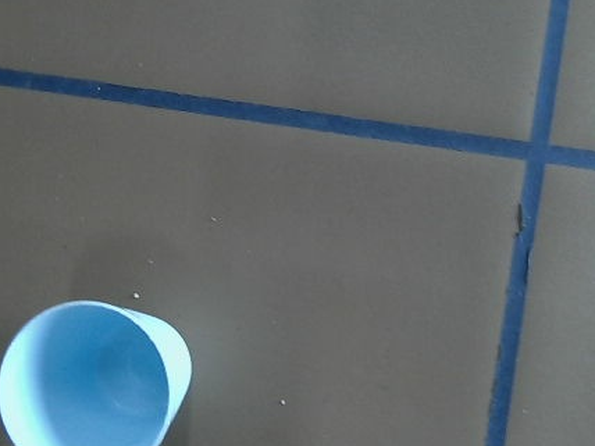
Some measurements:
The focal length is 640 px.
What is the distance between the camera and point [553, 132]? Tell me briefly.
Roughly 0.349 metres.
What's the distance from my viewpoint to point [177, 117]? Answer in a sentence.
It's 0.360 metres away.
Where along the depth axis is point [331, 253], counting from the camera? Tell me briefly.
Somewhere near 0.349 metres.
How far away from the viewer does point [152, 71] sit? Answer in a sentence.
I'd estimate 0.363 metres.
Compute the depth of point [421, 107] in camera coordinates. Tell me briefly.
Around 0.353 metres.
